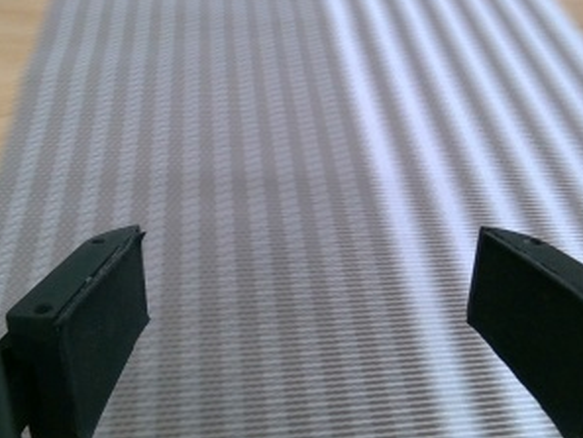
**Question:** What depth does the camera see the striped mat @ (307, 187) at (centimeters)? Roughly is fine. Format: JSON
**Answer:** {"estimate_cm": 17}

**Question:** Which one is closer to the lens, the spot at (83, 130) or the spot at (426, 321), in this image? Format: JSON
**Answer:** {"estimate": "spot at (426, 321)"}

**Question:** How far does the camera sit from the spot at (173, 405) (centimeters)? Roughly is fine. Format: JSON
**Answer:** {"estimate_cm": 12}

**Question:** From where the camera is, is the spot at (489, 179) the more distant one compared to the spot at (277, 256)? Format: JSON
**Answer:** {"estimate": true}

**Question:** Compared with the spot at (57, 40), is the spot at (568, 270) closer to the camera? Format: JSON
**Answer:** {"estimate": true}

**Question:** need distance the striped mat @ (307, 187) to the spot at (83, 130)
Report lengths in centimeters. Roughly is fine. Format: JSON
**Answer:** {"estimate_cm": 10}

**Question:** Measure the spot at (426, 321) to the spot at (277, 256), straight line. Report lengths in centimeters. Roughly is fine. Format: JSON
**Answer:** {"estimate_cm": 6}

